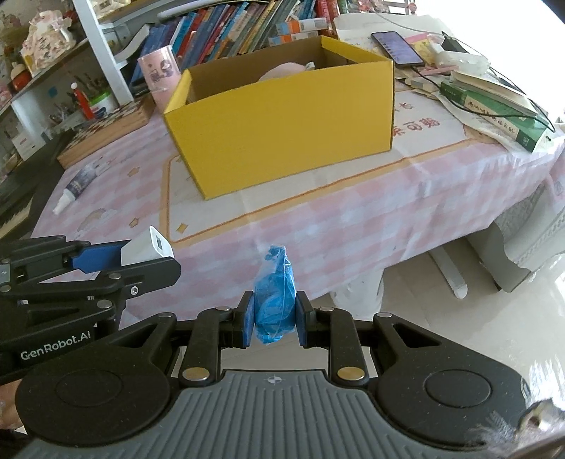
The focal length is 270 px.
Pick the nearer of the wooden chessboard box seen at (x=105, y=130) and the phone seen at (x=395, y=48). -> phone
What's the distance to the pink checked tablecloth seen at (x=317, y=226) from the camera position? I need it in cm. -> 26.7
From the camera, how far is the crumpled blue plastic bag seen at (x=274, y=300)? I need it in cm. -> 13.3
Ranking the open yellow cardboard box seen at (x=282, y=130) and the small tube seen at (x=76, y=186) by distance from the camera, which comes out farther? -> small tube
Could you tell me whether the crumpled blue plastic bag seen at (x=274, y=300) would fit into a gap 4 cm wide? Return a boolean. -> true
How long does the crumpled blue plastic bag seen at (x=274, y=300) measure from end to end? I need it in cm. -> 5.2
